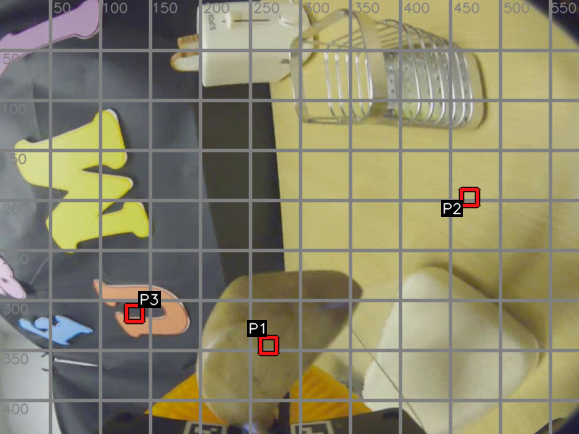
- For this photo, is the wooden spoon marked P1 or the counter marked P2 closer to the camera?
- the wooden spoon
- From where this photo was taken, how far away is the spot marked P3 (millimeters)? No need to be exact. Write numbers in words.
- seven hundred fifty-six millimetres
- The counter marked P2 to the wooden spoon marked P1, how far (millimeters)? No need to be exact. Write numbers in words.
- two hundred twenty-two millimetres
